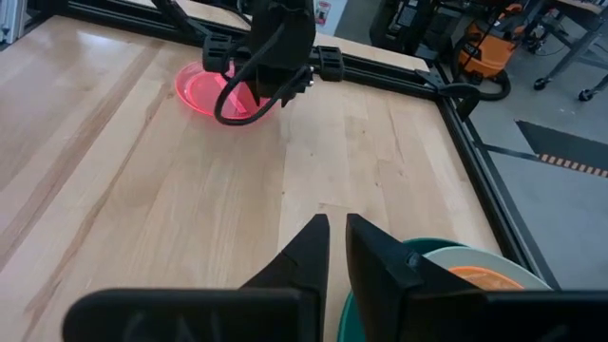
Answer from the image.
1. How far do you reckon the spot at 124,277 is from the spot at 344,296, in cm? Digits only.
21.2
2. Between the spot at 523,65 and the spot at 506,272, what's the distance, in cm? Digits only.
414.6
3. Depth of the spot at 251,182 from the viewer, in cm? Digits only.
38.5
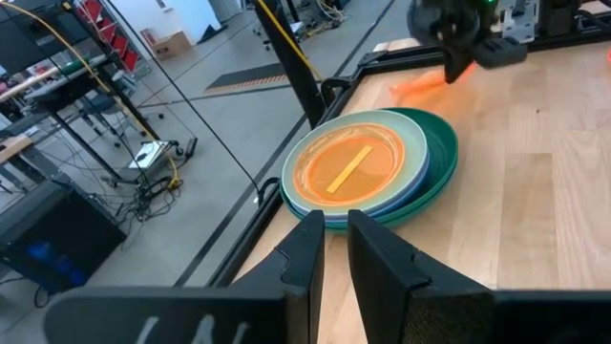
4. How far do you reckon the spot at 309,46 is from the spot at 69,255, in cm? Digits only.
364.1
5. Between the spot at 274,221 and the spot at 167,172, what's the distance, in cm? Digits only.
281.7
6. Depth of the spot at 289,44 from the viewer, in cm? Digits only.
136.3
